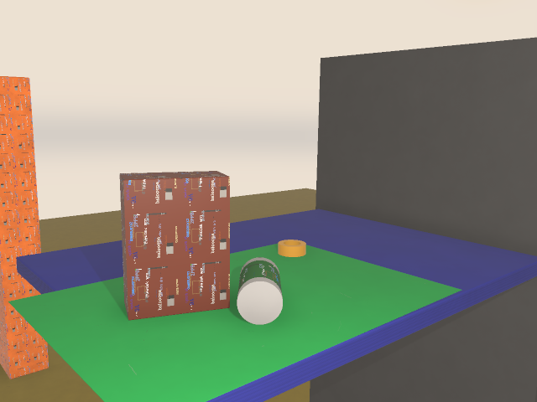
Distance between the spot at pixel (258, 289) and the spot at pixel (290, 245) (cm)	30.4
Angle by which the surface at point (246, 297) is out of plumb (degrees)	0
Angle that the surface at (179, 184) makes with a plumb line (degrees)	0
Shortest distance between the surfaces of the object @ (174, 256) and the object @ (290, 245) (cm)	21.2
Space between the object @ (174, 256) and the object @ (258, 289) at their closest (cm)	1.2
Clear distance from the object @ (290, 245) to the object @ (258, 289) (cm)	15.3
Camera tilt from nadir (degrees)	80
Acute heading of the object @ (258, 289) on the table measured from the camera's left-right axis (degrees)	89
